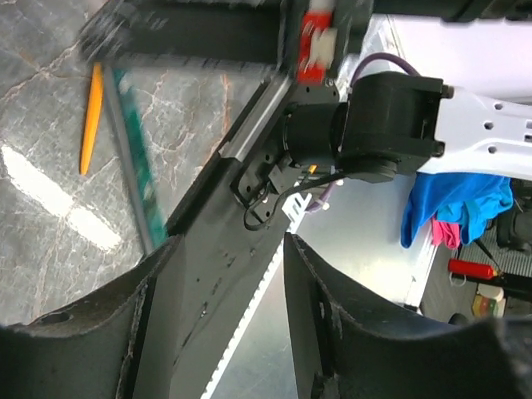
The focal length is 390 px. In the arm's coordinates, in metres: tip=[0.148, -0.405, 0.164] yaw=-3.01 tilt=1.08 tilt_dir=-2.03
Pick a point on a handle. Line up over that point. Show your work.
Handle: pixel (95, 99)
Where the gripper would land: (66, 215)
Error right in the picture: about 0.018 m
Error up in the picture: about 0.077 m
Picture right, in the arm's axes = (cos(yaw), sin(yaw)) = (cos(-3.01), sin(-3.01)) = (-0.991, -0.131)
Picture up, in the arm's axes = (-sin(yaw), cos(yaw)) = (0.131, -0.991)
Move = error right * picture right + error up * picture up = 0.018 * (-0.991, -0.131) + 0.077 * (0.131, -0.991) = (-0.008, -0.079) m
Target = tip + move = (0.148, -0.405) + (-0.008, -0.079) = (0.140, -0.484) m
Length of the move = sqrt((-0.008)^2 + (-0.079)^2) = 0.079 m
Lined up to begin with (within 0.02 m)? 0.079 >= 0.02, so no
